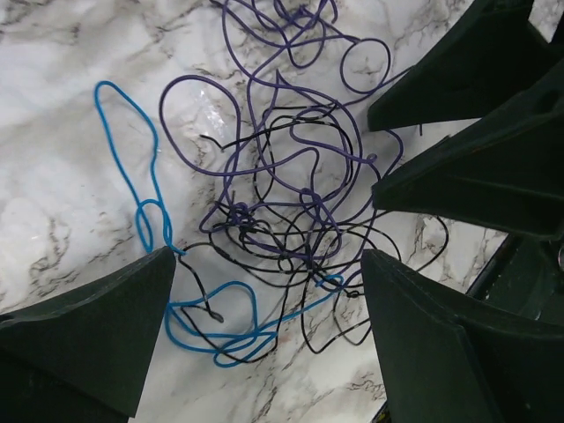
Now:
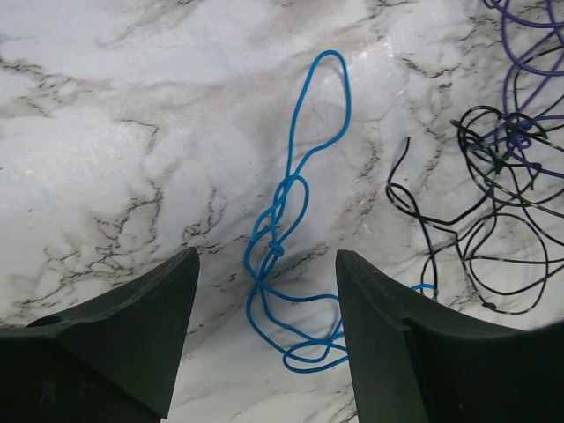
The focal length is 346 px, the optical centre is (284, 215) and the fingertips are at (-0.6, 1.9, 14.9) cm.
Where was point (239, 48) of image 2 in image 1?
[37, 88]
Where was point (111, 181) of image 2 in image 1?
out of view
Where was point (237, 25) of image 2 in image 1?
[28, 68]
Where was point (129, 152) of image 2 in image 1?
out of view
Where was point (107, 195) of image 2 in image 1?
out of view
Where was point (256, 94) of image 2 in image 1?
[69, 123]
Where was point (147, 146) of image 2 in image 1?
out of view
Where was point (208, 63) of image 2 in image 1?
[8, 105]
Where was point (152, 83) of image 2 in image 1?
out of view
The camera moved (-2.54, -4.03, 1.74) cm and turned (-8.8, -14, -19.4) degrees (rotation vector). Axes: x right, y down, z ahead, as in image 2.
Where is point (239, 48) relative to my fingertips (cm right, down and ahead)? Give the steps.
In image 1: (37, 88)
Lens distortion: small
Without the rotation = (37, 88) rotated by (8.8, 14, 19.4) degrees = (192, -17)
Disparity in y = -17 − 48 = -65 px
Pixels from centre = -17 − 215 = -232 px
Depth = (focal length × move down − pixels from centre × move ahead) / disparity = (346 × (-4.03) − (-232) × 1.74) / (-65) = (-1394.38 − (-403.68)) / (-65) = -990.7 / (-65) = 15.2 cm
Right of the camera = (x − centre x) × depth / focal length = (239 − 284) × 15.2 / 346 = -2.0 cm
Down from the camera = (y − centre y) × depth / focal length = (48 − 215) × 15.2 / 346 = -7.3 cm
Offset = (right, down, depth) − fingertips = (-2.0, -7.3, 15.2) − (-0.6, 1.9, 14.9) = (-1.4, -9.2, 0.3) cm
Between the fingers? no
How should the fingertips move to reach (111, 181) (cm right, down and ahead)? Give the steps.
In image 1: out of view, so can't triangulate
Estimated depth ≈ 14.6 cm
Right of the camera = (x − centre x) × depth / focal length = (111 − 284) × 14.6 / 346 = -7.3 cm
Down from the camera = (y − centre y) × depth / focal length = (181 − 215) × 14.6 / 346 = -1.4 cm
Offset = (right, down, depth) − fingertips = (-7.3, -1.4, 14.6) − (-0.6, 1.9, 14.9) = (-6.7, -3.3, -0.3) cm
Between the fingers? no
